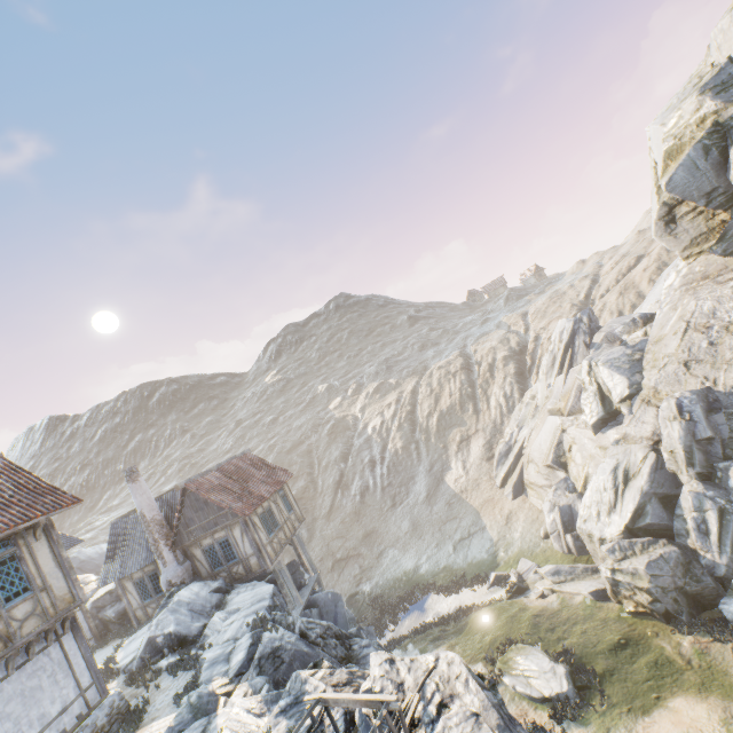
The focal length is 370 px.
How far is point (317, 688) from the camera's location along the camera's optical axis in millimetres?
8203

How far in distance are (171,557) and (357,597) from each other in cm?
1795

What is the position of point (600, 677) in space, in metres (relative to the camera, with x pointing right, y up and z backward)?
(8.93, -11.85, -13.97)

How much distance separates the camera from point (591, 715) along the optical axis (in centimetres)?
1275

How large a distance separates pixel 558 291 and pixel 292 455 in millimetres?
50018

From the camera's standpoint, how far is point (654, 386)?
20922mm

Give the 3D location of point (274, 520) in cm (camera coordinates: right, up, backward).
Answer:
(-543, -908, -2159)

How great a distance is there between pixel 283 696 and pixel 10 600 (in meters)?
8.27

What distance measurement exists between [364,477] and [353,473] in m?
2.21

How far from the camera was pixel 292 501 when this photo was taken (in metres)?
24.9

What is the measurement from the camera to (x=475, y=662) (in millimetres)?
17703

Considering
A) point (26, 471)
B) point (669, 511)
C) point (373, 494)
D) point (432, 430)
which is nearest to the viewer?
point (26, 471)

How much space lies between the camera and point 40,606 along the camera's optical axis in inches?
427

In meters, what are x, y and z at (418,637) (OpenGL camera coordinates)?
(3.21, -16.70, -22.59)

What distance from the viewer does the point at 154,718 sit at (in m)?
11.1

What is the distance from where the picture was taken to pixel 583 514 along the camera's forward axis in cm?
2159

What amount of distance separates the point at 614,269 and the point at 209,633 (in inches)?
2188

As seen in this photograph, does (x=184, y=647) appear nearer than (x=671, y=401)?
Yes

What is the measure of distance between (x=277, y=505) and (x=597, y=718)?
17.2 metres

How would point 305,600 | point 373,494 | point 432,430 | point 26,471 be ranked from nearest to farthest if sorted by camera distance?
point 26,471, point 305,600, point 373,494, point 432,430

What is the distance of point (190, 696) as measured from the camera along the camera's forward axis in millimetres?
10156

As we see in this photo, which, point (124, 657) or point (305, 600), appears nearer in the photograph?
point (124, 657)

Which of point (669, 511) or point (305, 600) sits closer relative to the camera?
point (669, 511)
